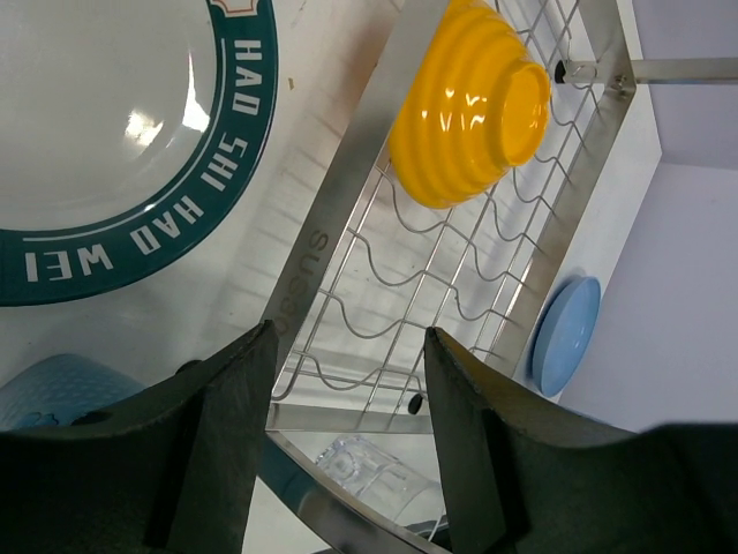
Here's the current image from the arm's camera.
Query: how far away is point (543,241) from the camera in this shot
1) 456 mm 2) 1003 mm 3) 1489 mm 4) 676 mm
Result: 1)
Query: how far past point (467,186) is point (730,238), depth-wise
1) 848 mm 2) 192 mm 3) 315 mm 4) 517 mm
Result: 4)
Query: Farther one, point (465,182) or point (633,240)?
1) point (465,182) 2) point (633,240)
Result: 2)
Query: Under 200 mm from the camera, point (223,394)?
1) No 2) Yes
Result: 2)
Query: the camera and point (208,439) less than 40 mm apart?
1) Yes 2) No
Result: 2)
